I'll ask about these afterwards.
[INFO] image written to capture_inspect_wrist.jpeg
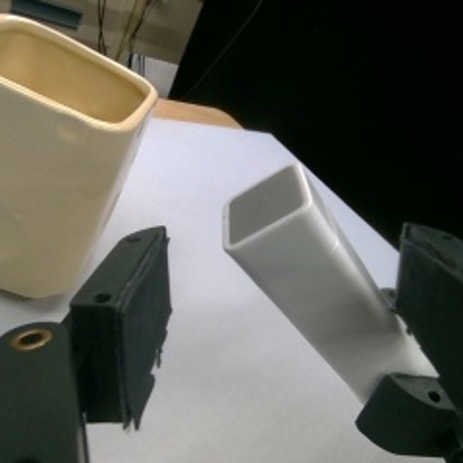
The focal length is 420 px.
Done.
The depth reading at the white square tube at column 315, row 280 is 0.09m.
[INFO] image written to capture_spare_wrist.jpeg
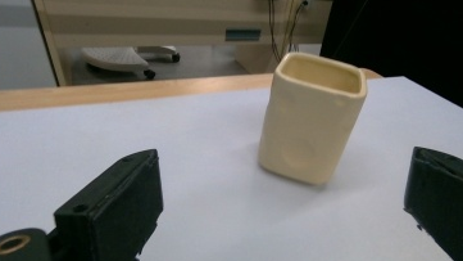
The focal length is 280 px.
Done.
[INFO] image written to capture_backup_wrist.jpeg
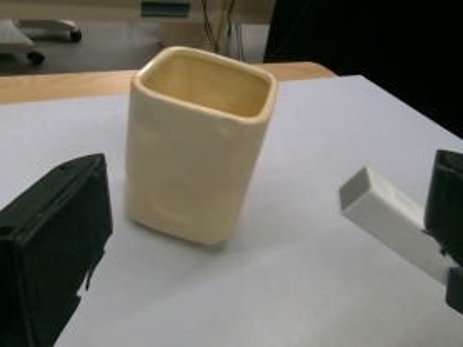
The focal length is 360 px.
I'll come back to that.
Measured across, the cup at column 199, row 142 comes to 0.08m.
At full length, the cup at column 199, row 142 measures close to 0.13m.
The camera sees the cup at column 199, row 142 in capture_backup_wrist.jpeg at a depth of 0.20m.
